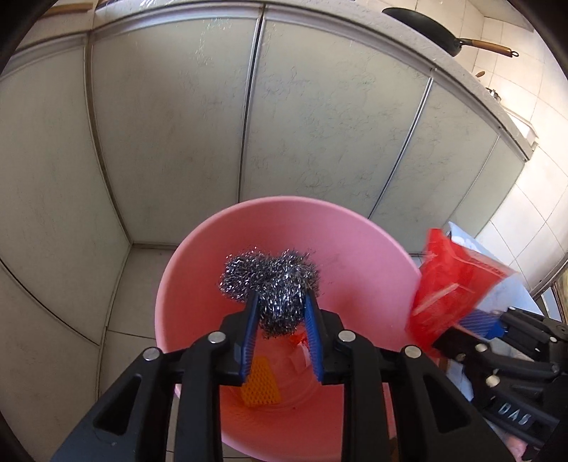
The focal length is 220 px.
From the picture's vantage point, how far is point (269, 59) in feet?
1.004

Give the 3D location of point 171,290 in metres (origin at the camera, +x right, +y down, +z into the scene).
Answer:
(-0.074, 0.033, 0.130)

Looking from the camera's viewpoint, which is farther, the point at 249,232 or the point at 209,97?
the point at 209,97

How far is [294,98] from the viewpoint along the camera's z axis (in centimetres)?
37.3

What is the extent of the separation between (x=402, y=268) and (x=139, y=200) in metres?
0.621

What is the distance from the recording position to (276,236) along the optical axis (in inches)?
9.19

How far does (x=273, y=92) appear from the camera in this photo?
0.360 m

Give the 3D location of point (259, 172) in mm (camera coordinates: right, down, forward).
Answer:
(-56, -161, 502)

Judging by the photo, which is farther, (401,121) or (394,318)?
(401,121)

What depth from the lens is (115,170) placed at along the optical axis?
16.64 inches

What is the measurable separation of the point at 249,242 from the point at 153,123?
0.385 metres

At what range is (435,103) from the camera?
14.27 inches

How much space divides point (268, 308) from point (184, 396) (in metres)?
0.069

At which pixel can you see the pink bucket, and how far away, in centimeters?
(355, 256), 23.4 centimeters

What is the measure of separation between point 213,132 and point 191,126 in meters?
0.051

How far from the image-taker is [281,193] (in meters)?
0.555

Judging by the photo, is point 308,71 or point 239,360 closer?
point 239,360

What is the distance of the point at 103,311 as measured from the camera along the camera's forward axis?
0.444 metres
